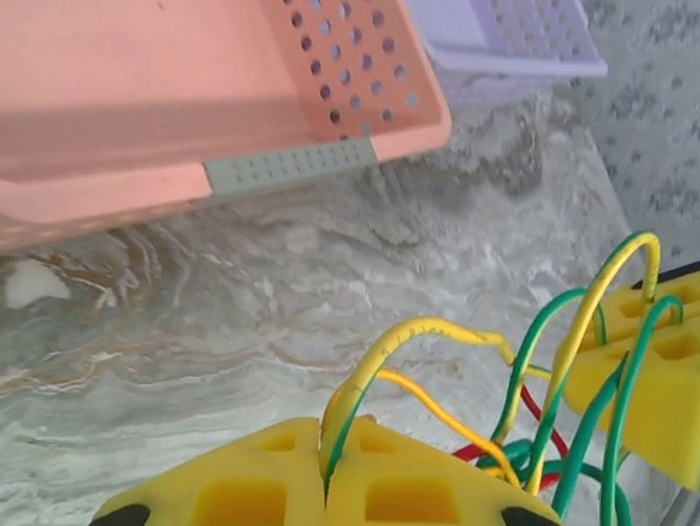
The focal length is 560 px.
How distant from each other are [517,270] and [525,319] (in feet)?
0.125

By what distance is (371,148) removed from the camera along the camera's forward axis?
0.714 feet

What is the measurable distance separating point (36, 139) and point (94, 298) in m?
0.067

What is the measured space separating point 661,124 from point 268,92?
51.7cm

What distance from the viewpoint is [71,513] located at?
18.7cm

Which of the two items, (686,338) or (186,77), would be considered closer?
(686,338)

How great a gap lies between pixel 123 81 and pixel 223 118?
51mm

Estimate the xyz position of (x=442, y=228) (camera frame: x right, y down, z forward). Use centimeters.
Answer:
(6.2, -2.3, 37.9)

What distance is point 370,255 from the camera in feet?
1.062

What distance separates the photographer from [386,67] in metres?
0.275

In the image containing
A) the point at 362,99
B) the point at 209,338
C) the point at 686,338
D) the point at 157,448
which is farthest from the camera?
the point at 362,99

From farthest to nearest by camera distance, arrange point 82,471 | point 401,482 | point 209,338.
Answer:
point 209,338
point 82,471
point 401,482

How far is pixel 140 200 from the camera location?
146 mm

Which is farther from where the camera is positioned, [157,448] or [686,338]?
[157,448]

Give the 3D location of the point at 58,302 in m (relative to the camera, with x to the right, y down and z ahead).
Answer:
(-0.109, 0.015, 0.202)

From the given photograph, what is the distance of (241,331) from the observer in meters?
0.252

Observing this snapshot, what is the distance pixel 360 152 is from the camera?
212 millimetres

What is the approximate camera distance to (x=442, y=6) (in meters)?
0.465

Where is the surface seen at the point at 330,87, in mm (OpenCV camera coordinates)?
(-11, -96, 299)

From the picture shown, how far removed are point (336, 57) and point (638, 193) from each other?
50.1 cm

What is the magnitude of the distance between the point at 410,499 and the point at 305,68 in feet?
0.898

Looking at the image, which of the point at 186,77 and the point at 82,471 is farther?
the point at 186,77

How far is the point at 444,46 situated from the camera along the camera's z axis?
0.448m
